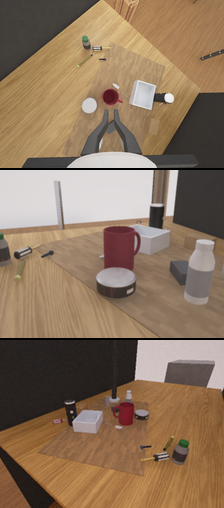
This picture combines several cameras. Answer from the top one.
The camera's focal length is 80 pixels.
> At what distance from the camera does the surface at (104, 17) appear? Round it.
~0.57 meters
> Given 0.4 meters, is the bin at (142, 94) nearer the camera than that? (yes/no)
no
> distance from camera to the block at (111, 127)? Round it.
~0.46 meters
